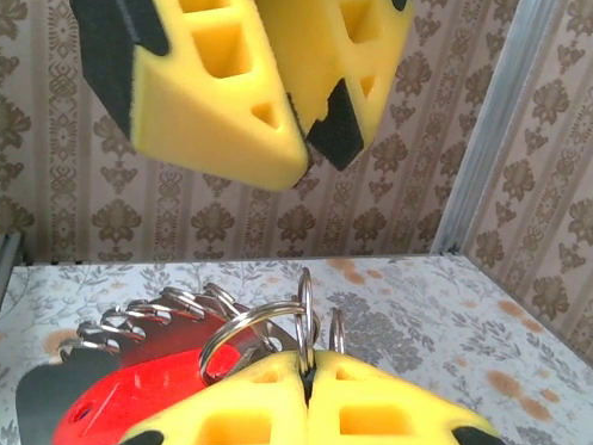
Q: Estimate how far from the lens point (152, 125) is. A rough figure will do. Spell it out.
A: nine centimetres
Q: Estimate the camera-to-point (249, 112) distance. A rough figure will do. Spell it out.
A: nine centimetres
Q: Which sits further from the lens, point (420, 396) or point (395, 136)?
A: point (395, 136)
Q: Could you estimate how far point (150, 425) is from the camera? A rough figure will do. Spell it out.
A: seven centimetres
